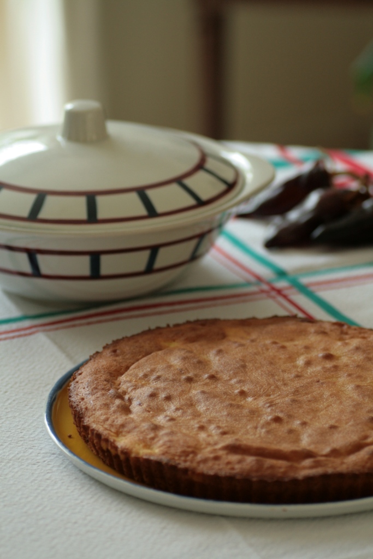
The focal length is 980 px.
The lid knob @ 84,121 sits 74.1cm from the camera.
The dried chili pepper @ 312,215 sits 88.4cm from the camera.
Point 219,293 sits 78.8cm from the camera.
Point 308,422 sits 58.0cm from the camera.
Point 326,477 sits 54.8cm from the camera.
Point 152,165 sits 73.8cm from the camera.
